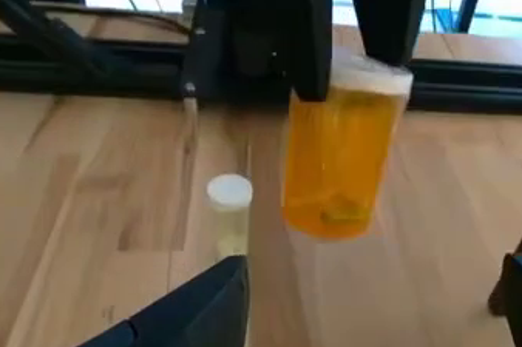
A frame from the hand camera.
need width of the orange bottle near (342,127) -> About 40 mm.
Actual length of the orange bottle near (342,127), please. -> About 72 mm.
